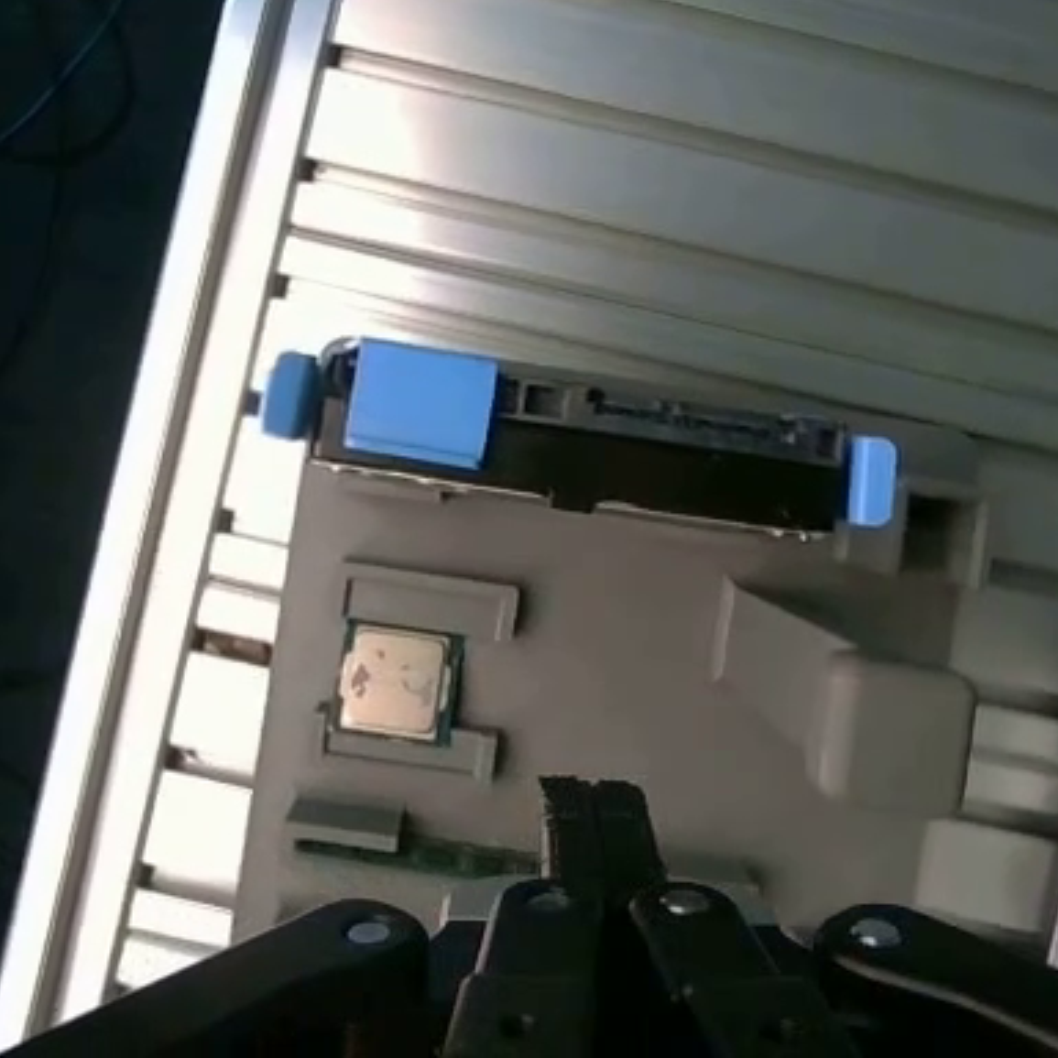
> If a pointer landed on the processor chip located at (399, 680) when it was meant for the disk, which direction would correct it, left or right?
right
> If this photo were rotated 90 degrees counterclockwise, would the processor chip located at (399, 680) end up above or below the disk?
below
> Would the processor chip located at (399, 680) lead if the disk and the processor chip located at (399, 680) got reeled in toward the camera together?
no
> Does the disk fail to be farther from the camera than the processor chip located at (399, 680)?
yes
